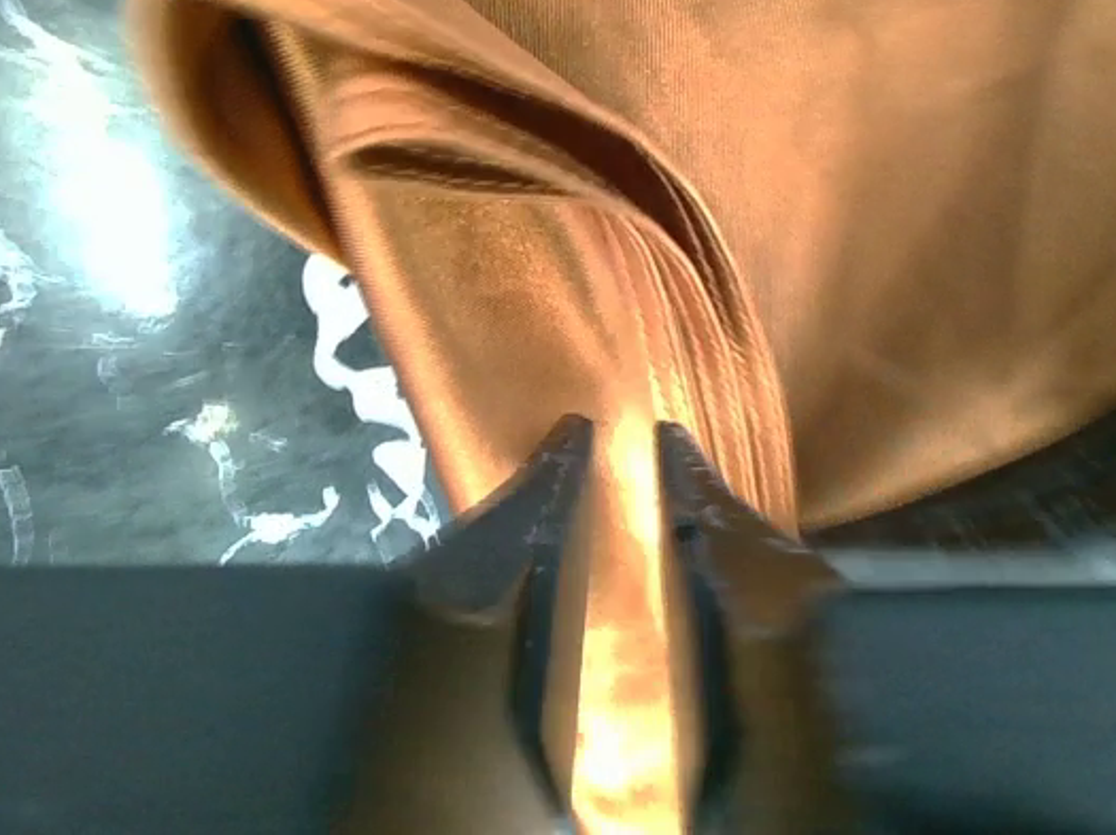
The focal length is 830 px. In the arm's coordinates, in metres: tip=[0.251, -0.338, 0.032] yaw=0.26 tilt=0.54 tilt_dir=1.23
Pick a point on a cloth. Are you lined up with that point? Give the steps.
Cloth: at (832, 145)
Where the gripper would land: (612, 413)
Offset right in the image: about 0.045 m
Offset up in the image: about 0.047 m
Image right, in the arm's axes = (cos(yaw), sin(yaw)) = (cos(0.26), sin(0.26)) = (0.966, 0.257)
Image up, in the arm's axes = (-sin(yaw), cos(yaw)) = (-0.257, 0.966)
Move = offset right * image right + offset up * image up = 0.045 * (0.966, 0.257) + 0.047 * (-0.257, 0.966) = (0.031, 0.057) m
Goal = tip + move = (0.251, -0.338) + (0.031, 0.057) = (0.282, -0.281) m
Distance to move = sqrt(0.031^2 + 0.057^2) = 0.065 m
Lined up (within 0.02 m)? 0.065 >= 0.02, so no
